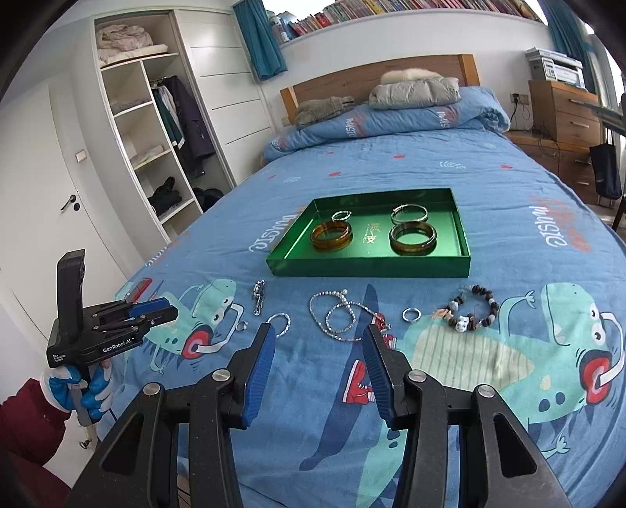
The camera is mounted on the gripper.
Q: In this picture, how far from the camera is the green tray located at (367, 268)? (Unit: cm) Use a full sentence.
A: Seen from the camera, the green tray located at (367, 268) lies at a depth of 31.8 centimetres.
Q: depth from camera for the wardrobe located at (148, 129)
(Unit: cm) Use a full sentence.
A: The distance between the lens and the wardrobe located at (148, 129) is 110.8 centimetres.
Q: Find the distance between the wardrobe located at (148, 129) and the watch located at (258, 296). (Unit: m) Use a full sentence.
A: In the real scene, the wardrobe located at (148, 129) and the watch located at (258, 296) are separated by 1.589 metres, point to point.
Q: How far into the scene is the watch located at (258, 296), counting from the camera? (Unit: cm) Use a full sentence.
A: The range from the camera to the watch located at (258, 296) is 37.5 centimetres.
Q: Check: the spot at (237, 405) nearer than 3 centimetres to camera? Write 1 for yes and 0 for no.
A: 0
